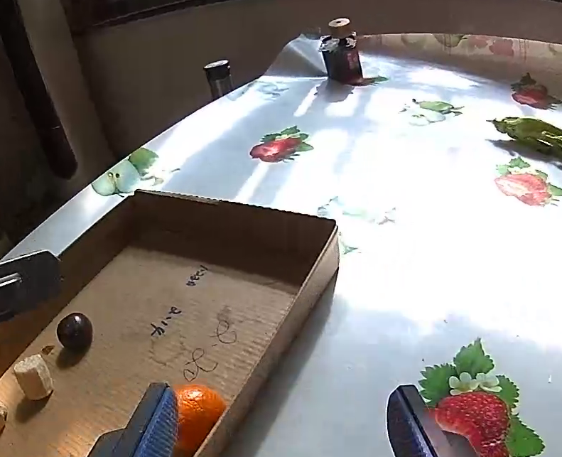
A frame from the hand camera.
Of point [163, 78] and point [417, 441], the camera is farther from point [163, 78].
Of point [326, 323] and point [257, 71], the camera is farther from point [257, 71].
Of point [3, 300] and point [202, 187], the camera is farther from point [202, 187].
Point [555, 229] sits 12 inches from the camera.
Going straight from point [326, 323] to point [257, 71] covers 56 inches.
